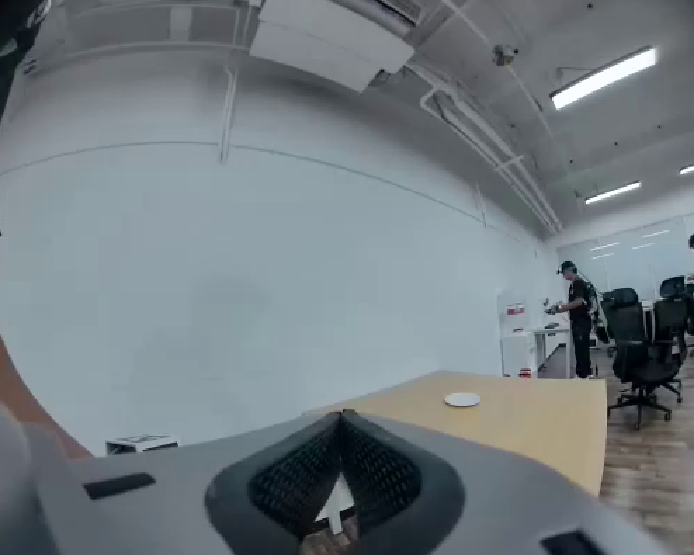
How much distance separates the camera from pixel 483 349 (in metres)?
1.588

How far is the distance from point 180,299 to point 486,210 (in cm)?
288.8

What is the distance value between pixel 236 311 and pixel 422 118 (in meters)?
2.624

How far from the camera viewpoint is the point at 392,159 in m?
1.549

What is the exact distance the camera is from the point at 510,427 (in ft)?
1.482

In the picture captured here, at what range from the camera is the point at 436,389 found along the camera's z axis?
0.906 m

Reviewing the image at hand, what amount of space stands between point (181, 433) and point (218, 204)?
97.9 cm

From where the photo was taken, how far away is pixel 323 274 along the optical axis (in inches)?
40.87

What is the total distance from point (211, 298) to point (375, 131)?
1.672 m

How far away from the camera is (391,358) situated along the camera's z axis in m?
1.105

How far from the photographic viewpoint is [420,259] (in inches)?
55.51

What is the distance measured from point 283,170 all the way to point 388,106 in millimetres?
1501

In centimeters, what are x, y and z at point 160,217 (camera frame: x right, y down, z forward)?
(-79.2, -28.0, 73.3)

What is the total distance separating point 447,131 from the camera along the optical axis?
2286 mm

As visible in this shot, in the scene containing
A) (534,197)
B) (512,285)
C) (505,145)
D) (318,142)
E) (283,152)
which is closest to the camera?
(283,152)

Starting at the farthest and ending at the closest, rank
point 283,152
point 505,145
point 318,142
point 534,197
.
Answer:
point 534,197
point 505,145
point 318,142
point 283,152

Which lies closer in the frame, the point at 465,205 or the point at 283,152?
the point at 283,152

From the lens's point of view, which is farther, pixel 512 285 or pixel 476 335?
pixel 512 285

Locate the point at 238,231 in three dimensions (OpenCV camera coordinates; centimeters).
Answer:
(-48.2, -21.4, 88.6)

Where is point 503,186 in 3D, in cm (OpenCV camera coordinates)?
(251.6, -154.0, 290.0)

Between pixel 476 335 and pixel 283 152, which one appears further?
pixel 476 335

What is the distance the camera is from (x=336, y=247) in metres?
1.111

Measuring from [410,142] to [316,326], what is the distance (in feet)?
5.984
